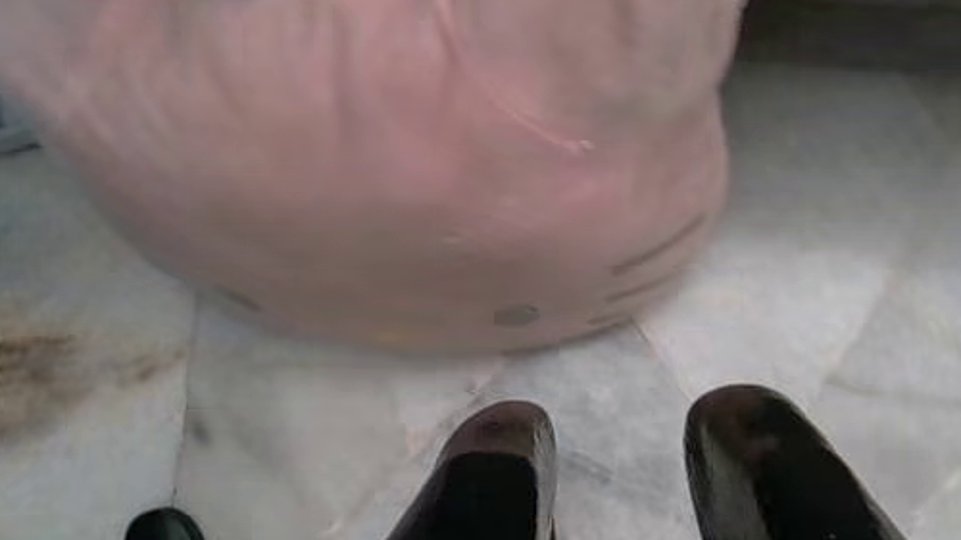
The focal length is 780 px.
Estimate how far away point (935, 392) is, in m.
0.606
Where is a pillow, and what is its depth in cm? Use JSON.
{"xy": [406, 114], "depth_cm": 36.7}
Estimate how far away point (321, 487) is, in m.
0.656
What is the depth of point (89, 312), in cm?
69.8
